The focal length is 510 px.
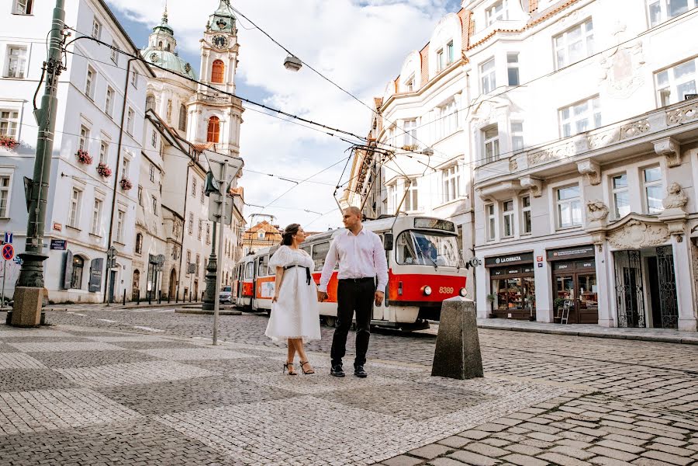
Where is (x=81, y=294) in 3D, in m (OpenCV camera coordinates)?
(-14.07, 3.25, 26.67)

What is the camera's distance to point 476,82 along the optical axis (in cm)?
2536

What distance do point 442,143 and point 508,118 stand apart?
17.5 feet

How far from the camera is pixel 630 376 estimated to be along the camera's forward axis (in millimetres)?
6367

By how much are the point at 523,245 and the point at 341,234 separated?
18773 mm

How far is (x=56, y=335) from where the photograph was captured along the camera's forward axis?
8820mm

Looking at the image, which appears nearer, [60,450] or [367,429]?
[60,450]

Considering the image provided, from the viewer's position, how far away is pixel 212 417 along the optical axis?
3377mm

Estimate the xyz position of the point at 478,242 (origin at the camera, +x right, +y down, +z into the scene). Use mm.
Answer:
(6458, 482, 25172)

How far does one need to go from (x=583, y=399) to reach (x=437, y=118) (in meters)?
26.2

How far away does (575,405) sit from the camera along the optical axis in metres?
4.19

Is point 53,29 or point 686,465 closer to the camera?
point 686,465

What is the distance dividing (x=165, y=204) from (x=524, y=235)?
33.6 m

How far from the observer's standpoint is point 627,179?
19.4 metres

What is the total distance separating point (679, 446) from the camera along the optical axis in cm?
310

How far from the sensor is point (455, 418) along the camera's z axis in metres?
3.63

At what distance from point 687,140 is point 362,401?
1801 cm

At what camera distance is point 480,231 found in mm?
25188

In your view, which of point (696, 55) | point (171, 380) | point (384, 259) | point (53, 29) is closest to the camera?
point (171, 380)

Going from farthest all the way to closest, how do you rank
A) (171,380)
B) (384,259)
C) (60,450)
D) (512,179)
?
(512,179) > (384,259) > (171,380) > (60,450)

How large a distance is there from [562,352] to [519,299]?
46.4 ft

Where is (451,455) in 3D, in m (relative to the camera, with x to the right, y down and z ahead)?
(0.57, 1.24, 2.83)
